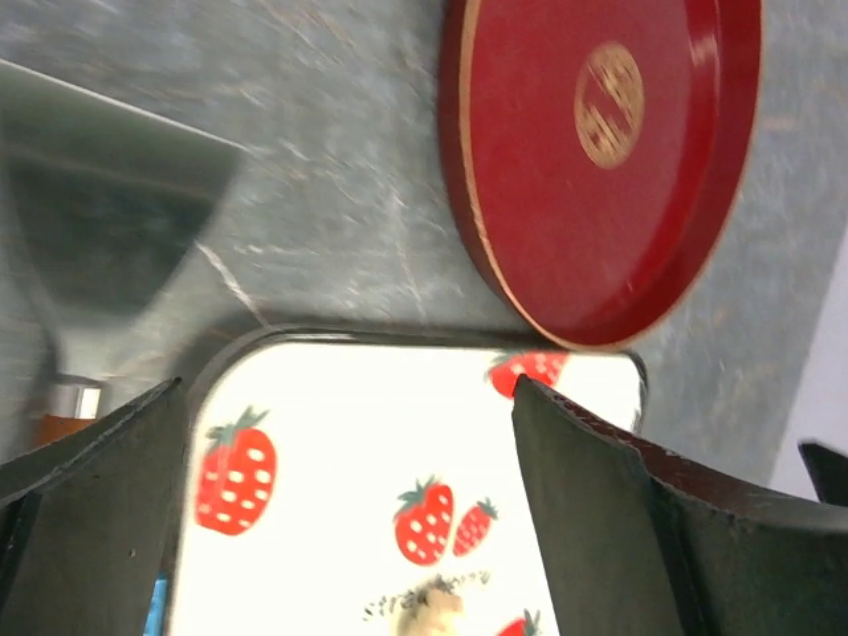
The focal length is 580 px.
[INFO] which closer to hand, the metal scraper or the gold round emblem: The metal scraper.
